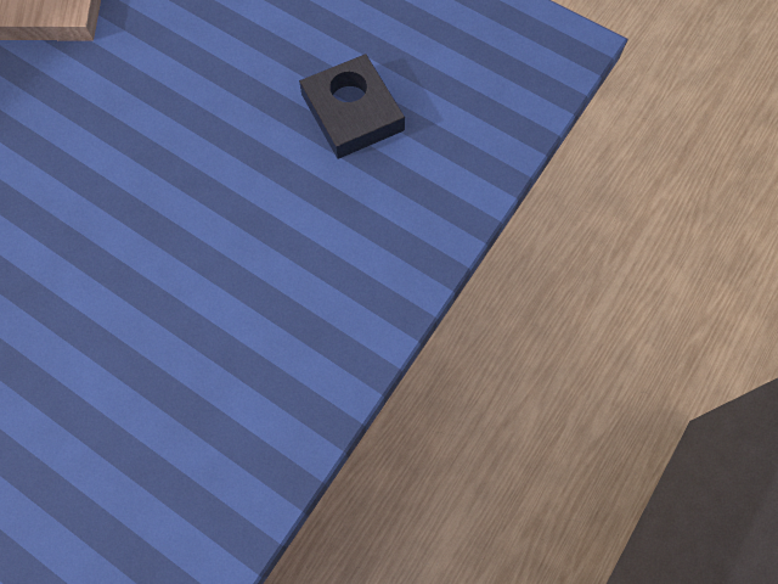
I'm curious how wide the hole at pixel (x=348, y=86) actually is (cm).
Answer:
3.0 cm
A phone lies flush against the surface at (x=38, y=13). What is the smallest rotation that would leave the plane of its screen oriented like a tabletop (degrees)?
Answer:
0 degrees
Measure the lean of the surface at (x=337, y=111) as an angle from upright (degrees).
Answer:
90 degrees
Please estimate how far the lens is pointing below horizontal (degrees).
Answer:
69 degrees
